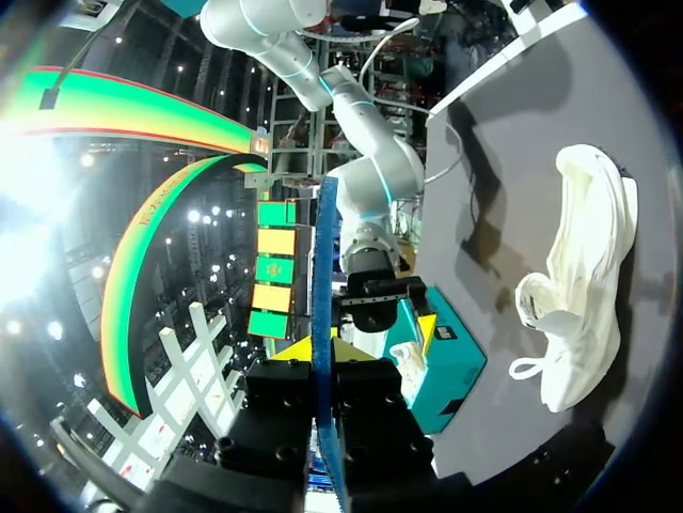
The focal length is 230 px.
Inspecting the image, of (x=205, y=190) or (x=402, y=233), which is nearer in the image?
(x=402, y=233)

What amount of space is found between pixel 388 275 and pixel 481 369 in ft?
1.060

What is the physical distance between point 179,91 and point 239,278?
20.699 ft

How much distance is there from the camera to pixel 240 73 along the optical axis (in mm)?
5044

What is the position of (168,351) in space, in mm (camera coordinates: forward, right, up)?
(3819, -3734, -2211)

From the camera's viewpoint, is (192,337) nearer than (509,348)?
No

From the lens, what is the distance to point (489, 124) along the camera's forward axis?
1.153 ft

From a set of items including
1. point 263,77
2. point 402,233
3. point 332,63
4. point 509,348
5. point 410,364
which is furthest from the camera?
point 263,77

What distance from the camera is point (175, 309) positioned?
4626mm

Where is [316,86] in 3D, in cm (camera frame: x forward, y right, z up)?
(46.8, -3.9, 43.6)

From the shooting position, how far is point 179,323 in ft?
15.560

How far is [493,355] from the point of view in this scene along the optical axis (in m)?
0.326

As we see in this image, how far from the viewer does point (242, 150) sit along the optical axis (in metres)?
5.795

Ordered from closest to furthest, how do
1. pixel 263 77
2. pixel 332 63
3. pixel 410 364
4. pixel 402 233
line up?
pixel 410 364 < pixel 332 63 < pixel 402 233 < pixel 263 77

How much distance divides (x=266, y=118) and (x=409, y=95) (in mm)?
6138

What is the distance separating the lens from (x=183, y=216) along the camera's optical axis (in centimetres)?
452.5

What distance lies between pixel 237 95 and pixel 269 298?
22.771ft

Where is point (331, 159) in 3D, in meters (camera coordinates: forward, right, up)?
(2.143, -0.002, 0.949)

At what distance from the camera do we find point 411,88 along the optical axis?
71.39 inches

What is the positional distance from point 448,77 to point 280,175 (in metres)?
2.118

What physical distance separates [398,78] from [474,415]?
8.603 feet

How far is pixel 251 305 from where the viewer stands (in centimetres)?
755.5
